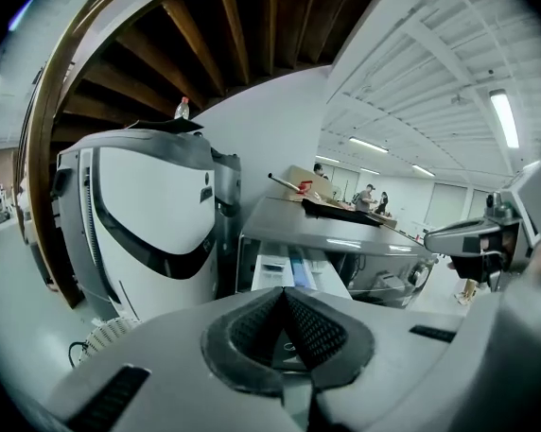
How far is the drawer near <296, 267> from where the picture was taken? (Unit: cm) Answer: About 27.8 centimeters.
Please report the distance between the lens and the surface at <234, 139>. (Unit: cm) Answer: About 143.7 centimeters.
For my depth test, please say which of the surface at <377, 301> and the surface at <253, 95> is the farther object. Answer: The surface at <253, 95>.
Where along the depth axis is the surface at <248, 302>, counting from the camera? (Unit: cm) Answer: About 7.4 centimeters.
How far from the camera would you say the surface at <404, 194> is? (Unit: cm) Answer: About 406.9 centimeters.
Please report the distance between the lens and the surface at <326, 265>. (Unit: cm) Answer: About 27.3 centimeters.
What's the distance to the surface at <243, 217> from the camera position? (Unit: cm) Answer: About 173.3 centimeters.
I need the actual distance from the surface at <404, 194> to the drawer near <296, 267>, not the on-screen one. (Unit: cm) Answer: About 632.8 centimeters.
